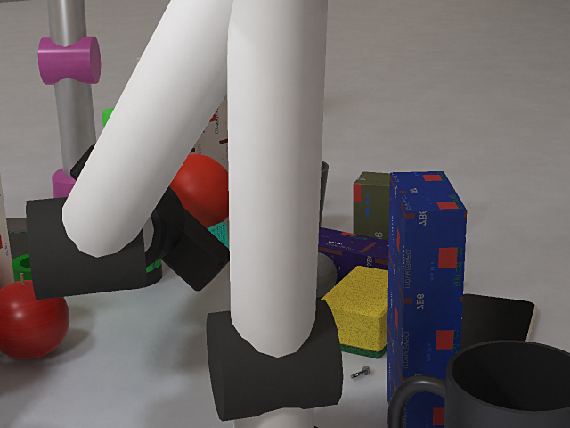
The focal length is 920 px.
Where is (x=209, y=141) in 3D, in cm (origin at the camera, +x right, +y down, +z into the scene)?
(-7.9, -7.6, 96.7)

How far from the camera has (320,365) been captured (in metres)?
0.525

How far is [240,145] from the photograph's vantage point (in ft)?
1.520

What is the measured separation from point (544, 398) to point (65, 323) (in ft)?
1.292

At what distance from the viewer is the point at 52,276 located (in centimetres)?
56.6

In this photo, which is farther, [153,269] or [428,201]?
[153,269]

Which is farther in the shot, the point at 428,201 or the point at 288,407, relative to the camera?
the point at 428,201

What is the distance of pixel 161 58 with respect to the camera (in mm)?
467

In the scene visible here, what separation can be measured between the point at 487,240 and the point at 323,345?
0.513 meters

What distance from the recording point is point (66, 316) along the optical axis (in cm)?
76.1

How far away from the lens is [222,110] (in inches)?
38.20

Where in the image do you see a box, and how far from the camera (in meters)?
(424,286), 0.580 meters

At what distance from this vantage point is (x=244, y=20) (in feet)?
1.411

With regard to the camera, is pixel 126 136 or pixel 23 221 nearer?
pixel 126 136

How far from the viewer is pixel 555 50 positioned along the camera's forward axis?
82.60 inches

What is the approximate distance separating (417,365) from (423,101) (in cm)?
109.6

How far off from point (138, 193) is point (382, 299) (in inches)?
11.96

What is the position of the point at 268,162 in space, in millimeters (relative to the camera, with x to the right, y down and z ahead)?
(-8, -26, 461)
